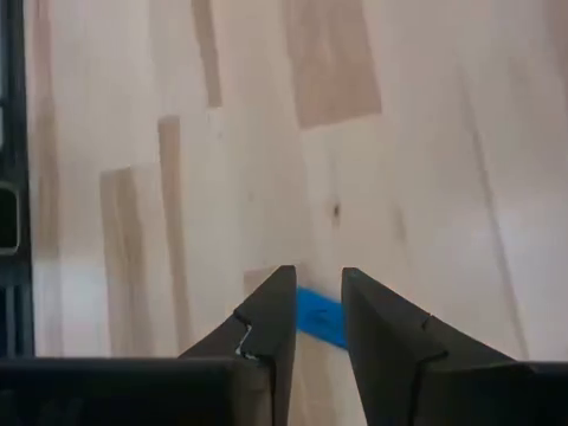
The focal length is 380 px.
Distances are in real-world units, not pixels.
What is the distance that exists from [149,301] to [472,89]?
0.694ft

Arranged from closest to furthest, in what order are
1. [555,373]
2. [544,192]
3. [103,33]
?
[555,373]
[544,192]
[103,33]

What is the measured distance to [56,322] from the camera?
0.233 meters

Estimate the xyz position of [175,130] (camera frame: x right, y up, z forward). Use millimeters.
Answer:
(-66, 50, 232)

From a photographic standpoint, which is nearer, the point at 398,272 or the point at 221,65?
the point at 398,272

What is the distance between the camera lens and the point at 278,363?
6.4 cm

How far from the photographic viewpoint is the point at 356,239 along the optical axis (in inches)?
7.90

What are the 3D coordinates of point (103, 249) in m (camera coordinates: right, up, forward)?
(-0.110, -0.022, 0.232)

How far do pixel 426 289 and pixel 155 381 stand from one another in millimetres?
177

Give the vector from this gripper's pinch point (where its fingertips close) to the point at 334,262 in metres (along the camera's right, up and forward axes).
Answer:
(0.016, -0.007, 0.093)

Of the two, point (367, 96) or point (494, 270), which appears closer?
point (494, 270)

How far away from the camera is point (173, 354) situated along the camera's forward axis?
214mm

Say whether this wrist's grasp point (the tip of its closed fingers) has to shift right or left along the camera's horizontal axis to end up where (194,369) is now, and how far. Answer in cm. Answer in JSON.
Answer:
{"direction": "left", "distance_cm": 1.8}

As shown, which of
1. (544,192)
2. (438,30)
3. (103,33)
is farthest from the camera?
(103,33)

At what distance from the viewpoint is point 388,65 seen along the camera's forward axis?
0.685ft

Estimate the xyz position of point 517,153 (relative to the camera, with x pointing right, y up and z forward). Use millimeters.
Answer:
(116, 30, 189)

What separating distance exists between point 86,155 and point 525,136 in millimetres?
252

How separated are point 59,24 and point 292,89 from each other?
17.7 cm

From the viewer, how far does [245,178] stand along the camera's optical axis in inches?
8.61

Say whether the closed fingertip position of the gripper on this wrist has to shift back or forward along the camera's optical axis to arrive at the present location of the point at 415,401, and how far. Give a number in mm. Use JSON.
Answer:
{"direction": "back", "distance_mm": 49}

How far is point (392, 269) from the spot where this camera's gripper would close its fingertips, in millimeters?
97

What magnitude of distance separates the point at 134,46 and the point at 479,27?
206 millimetres

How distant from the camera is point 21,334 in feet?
0.774

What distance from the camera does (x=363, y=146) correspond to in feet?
0.676

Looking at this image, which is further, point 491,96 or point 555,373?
point 491,96

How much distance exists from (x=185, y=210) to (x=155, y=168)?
33mm

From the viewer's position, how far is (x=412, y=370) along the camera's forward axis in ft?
0.201
